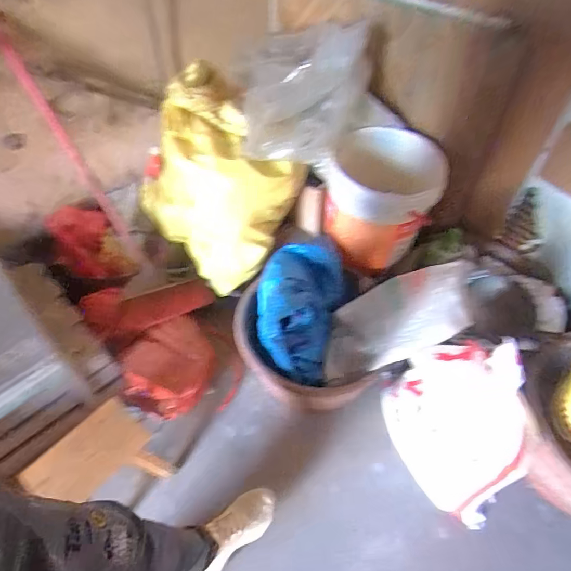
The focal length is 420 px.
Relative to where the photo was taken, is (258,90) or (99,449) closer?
(99,449)

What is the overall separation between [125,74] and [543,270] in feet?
4.49

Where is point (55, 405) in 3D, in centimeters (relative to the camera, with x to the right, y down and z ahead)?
(-58.0, 30.4, 105.3)

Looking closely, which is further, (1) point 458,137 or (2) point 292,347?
(1) point 458,137

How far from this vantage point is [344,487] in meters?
1.08

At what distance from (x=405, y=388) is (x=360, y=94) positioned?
0.80 m

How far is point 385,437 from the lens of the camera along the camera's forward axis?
1.10m

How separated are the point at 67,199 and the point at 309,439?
3.512 feet

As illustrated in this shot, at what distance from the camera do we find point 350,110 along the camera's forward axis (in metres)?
1.23

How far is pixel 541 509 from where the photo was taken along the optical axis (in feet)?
3.57

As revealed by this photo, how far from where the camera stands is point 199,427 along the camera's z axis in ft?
3.92

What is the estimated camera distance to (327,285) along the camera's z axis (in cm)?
117.5

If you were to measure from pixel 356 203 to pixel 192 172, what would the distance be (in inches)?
17.80

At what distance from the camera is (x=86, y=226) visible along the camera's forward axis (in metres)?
1.37

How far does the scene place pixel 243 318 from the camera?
1.19 m

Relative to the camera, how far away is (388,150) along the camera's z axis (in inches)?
47.44

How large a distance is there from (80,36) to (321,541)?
4.665 ft

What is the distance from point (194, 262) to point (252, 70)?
59.7 centimetres

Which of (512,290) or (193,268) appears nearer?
(512,290)

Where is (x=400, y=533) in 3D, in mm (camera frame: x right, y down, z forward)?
(283, 609, 1025)

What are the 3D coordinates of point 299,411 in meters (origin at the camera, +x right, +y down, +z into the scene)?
(0.041, 0.357, 1.185)
